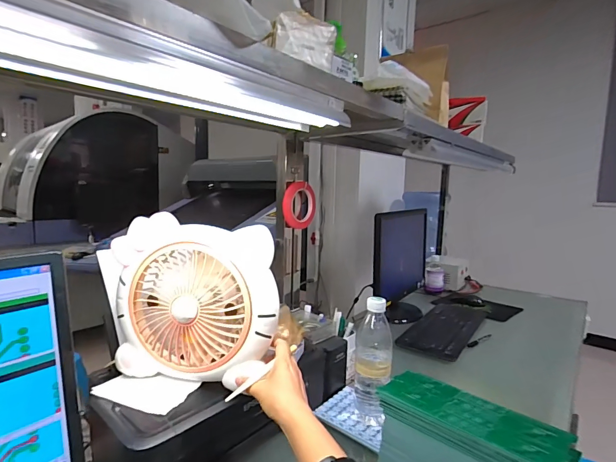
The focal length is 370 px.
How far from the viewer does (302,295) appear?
6.660 ft

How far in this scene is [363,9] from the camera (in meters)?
1.73

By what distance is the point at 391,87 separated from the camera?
0.78m

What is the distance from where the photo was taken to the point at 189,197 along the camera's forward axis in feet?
8.43

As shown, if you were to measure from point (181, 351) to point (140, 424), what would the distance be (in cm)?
11.4

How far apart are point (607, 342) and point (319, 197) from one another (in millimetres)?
1767

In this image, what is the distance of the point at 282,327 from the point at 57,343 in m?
0.39

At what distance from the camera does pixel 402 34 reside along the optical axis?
200.4cm

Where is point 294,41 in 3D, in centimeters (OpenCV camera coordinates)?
(-1.9, -25.7, 49.8)

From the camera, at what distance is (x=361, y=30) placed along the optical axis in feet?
5.75

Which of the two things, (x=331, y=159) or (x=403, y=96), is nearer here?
(x=403, y=96)

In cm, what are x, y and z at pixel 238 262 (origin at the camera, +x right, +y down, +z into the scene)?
(-10.3, 4.6, 53.4)

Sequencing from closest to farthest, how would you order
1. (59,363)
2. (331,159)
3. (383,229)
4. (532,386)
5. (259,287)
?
(59,363)
(259,287)
(532,386)
(383,229)
(331,159)

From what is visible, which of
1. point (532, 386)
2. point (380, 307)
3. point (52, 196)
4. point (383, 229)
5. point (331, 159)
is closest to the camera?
point (380, 307)

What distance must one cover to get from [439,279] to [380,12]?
1300 millimetres

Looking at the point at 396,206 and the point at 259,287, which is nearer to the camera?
the point at 259,287

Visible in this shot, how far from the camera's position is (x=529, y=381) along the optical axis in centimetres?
89.2

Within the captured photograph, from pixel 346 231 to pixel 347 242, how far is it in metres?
0.06

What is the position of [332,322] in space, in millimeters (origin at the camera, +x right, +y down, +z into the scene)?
(55, 214, 861)

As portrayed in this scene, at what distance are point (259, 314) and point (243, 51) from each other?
34.5cm

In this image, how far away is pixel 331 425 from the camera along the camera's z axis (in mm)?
663

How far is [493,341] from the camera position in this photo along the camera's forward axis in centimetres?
106.2

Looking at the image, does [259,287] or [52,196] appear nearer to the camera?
[259,287]
